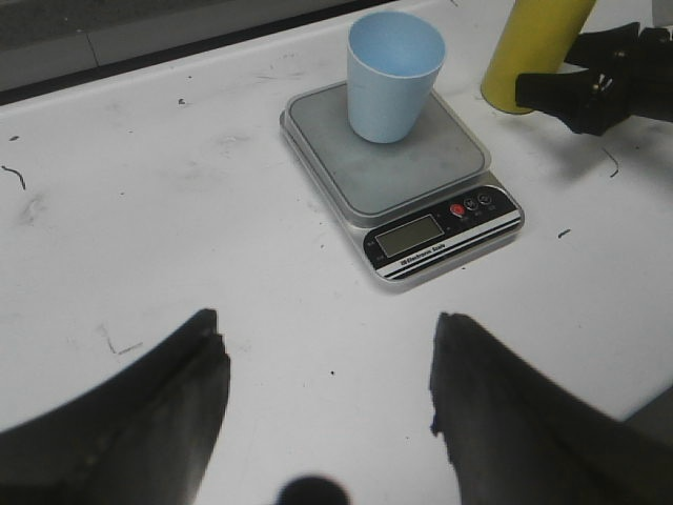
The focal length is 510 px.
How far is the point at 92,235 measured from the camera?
41.3 cm

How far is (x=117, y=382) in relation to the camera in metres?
0.08

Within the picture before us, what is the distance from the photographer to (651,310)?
1.371 ft

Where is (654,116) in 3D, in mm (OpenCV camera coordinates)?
(262, -93, 429)

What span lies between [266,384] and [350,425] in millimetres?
64

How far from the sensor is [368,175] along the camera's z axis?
0.42m

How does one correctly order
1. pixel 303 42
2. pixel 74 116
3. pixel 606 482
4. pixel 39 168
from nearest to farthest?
pixel 606 482 < pixel 39 168 < pixel 74 116 < pixel 303 42

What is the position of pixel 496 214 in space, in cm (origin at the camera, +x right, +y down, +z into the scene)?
(13.3, -1.3, 43.2)

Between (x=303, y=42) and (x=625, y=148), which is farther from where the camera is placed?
(x=303, y=42)

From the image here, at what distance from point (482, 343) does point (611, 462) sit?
34 millimetres

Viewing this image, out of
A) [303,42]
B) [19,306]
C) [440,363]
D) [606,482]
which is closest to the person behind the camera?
[606,482]

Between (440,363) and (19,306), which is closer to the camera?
(440,363)

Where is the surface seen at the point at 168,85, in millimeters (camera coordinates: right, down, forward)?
(-167, -142, 513)

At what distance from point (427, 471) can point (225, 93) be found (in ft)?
1.25

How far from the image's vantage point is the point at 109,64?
51.9cm

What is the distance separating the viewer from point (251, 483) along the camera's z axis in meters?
0.33

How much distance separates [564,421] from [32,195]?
1.503 ft

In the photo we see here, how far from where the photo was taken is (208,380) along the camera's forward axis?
0.341ft

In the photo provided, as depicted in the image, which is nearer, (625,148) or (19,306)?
(19,306)

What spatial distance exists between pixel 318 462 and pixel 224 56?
0.41 m

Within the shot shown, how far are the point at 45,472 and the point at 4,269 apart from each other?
39.4 cm

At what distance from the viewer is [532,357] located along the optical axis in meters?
0.39

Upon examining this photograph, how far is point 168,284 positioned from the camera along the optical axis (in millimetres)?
395
